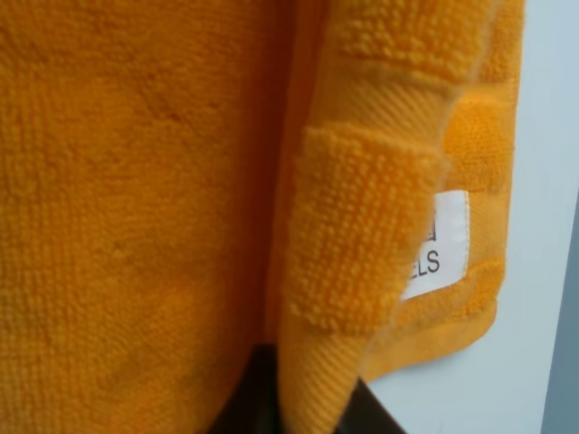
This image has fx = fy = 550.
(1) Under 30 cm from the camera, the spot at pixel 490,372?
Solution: yep
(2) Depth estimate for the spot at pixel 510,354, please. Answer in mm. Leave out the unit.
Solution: 222
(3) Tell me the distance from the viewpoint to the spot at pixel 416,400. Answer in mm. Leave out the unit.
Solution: 196
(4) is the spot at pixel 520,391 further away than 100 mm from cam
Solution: yep
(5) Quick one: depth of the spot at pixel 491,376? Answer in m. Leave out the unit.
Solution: 0.218
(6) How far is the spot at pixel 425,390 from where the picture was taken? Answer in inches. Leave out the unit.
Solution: 7.8
